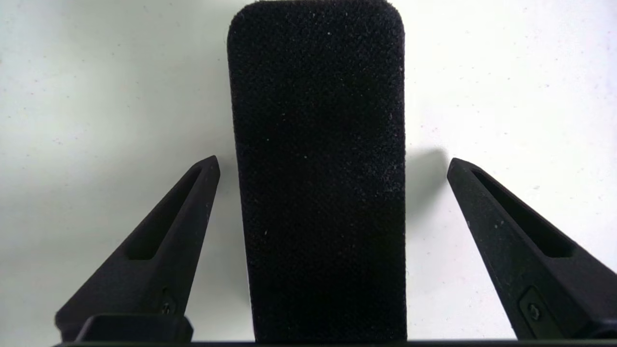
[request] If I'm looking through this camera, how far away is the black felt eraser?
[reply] Approximately 9.6 centimetres.
